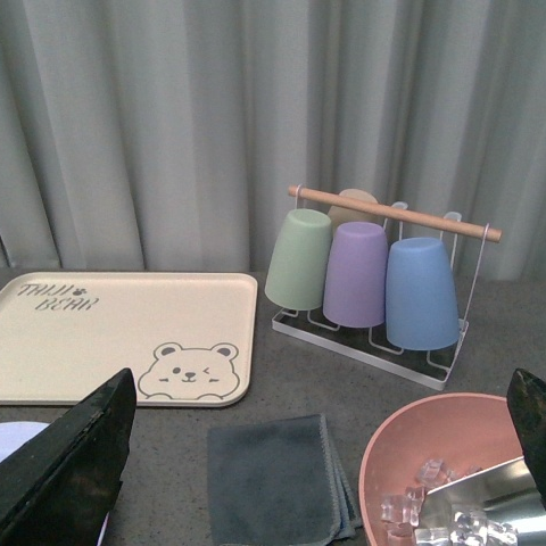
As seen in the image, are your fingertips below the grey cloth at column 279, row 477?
no
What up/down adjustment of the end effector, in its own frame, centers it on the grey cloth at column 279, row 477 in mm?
down 289
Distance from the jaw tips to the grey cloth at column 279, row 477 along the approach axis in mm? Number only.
187
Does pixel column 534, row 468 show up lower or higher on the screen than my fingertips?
lower
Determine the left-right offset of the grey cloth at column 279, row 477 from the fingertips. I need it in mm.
left 6
